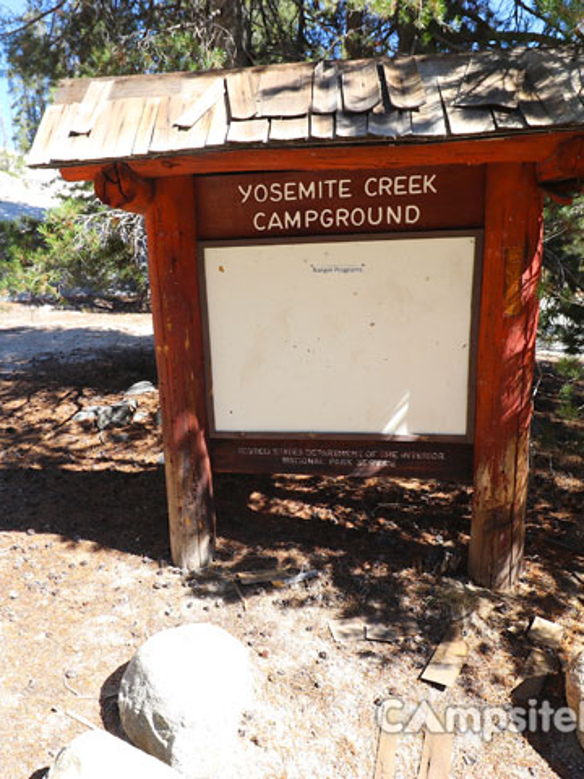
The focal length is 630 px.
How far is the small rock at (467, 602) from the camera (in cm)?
376.4
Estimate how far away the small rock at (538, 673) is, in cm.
320.7
